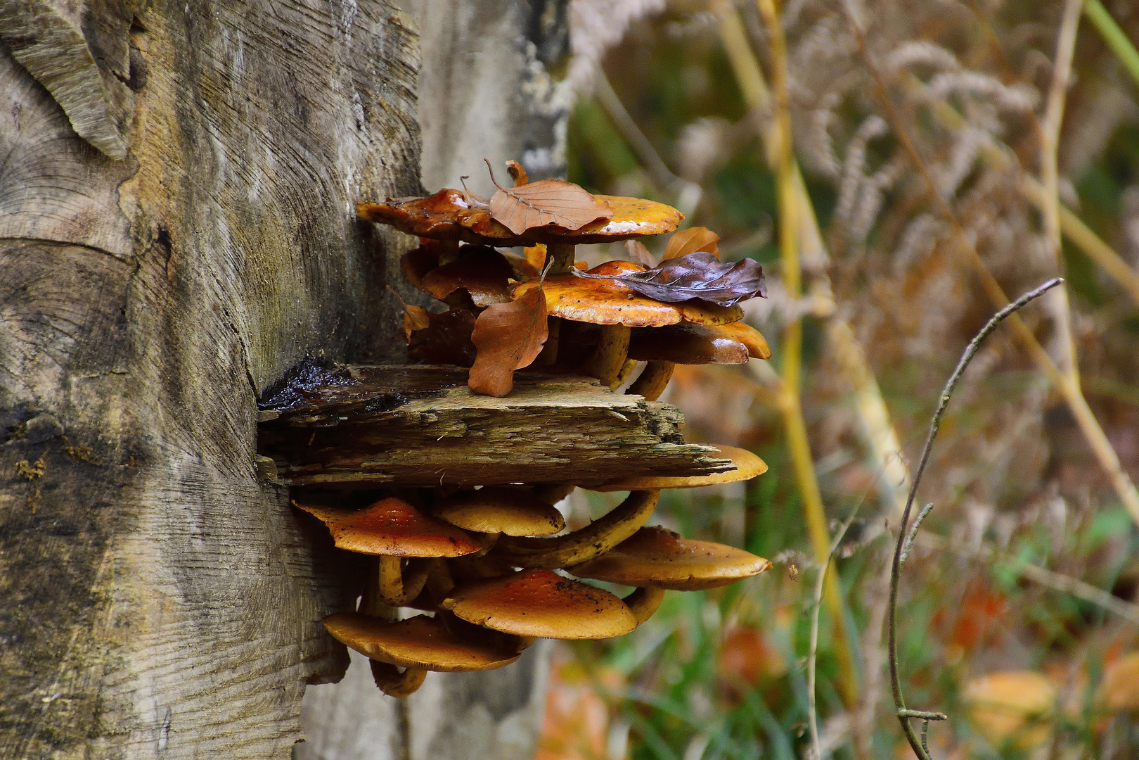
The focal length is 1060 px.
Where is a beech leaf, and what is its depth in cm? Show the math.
Location: (692, 281)
Edges: (572, 271), (766, 285)
Size in the image = √((766 − 572)² + (285 − 271)²) = 195 px
True size ≈ 5.6 cm
Depth = focal length × true size ÷ size in the image = 1060 × 5.6 ÷ 195 = 30.4 cm
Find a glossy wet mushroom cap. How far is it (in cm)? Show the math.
Location: (491, 231)
Edges: (356, 213), (678, 224)
Size in the image = √((678 − 356)² + (224 − 213)²) = 322 px
True size ≈ 9.5 cm
Depth = focal length × true size ÷ size in the image = 1060 × 9.5 ÷ 322 = 31.3 cm
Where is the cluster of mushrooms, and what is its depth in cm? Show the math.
Location: (516, 526)
Edges: (475, 668), (602, 198)
Size in the image = √((602 − 475)² + (668 − 198)²) = 487 px
True size ≈ 14.8 cm
Depth = focal length × true size ÷ size in the image = 1060 × 14.8 ÷ 487 = 32.2 cm
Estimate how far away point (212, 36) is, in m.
0.299
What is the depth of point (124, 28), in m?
0.270
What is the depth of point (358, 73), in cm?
36.1
